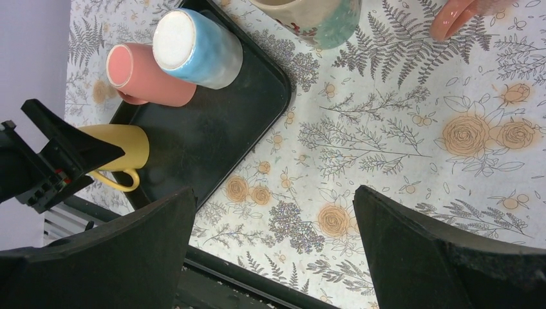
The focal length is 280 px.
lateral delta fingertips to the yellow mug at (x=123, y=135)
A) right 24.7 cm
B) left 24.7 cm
B) left 24.7 cm
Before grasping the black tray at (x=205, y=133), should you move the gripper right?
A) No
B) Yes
A) No
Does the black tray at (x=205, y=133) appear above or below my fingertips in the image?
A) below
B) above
B) above
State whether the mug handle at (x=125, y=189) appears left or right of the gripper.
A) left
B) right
A) left
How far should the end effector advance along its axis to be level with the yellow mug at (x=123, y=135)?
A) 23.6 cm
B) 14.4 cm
A) 23.6 cm
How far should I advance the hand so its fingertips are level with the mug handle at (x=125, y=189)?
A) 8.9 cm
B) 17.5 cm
B) 17.5 cm
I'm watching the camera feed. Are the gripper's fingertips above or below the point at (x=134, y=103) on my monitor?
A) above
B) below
B) below
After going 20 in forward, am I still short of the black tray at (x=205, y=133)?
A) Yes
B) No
B) No
